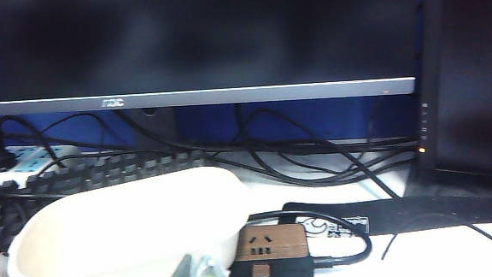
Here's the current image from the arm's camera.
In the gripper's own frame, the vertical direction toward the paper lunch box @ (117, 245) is down.
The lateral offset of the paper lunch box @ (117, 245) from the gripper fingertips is 10 centimeters to the left.
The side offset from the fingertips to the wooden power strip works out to 4 centimeters to the right.
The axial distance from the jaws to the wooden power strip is 16 centimeters.
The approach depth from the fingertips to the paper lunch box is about 18 centimeters.
